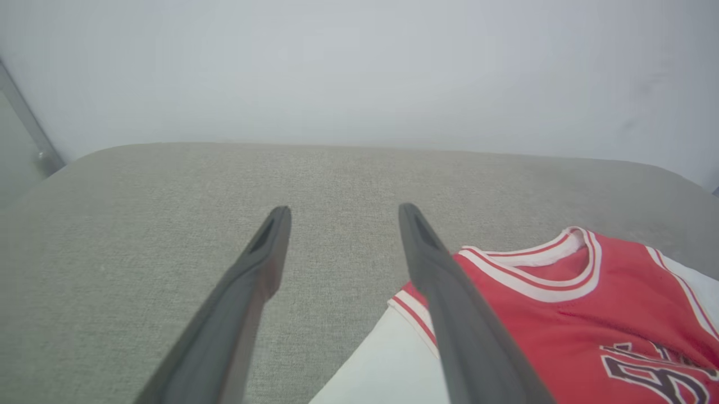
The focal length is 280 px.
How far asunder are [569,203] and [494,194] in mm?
103

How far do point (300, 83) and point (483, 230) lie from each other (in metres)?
0.453

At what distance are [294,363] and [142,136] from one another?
2.166 ft

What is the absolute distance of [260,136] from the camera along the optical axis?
2.058ft

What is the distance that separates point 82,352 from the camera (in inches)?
7.24

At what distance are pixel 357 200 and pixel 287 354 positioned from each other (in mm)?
183

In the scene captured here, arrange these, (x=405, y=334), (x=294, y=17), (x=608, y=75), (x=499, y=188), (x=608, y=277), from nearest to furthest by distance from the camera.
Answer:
(x=405, y=334)
(x=608, y=277)
(x=499, y=188)
(x=294, y=17)
(x=608, y=75)

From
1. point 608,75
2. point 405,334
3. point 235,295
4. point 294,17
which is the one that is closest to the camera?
point 235,295

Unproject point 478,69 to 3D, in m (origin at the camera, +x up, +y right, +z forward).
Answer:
(0.260, 0.253, 0.567)

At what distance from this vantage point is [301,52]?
52.9cm

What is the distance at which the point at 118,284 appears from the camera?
0.227 m

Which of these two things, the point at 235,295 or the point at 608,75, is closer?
the point at 235,295

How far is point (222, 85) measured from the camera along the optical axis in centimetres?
55.6

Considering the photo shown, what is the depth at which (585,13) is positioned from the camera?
1.685 feet

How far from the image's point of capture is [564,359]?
0.180 meters

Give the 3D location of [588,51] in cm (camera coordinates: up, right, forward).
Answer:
(30.0, 49.0, 55.6)

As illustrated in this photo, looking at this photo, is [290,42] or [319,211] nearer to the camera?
[319,211]

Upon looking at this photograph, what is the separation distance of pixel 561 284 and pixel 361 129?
488mm

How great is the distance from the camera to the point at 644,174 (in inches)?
18.64

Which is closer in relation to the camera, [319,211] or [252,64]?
[319,211]

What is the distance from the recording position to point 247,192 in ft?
1.094

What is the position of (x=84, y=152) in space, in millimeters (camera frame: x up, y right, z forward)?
(96, -652, 626)

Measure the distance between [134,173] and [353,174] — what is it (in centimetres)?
29.5
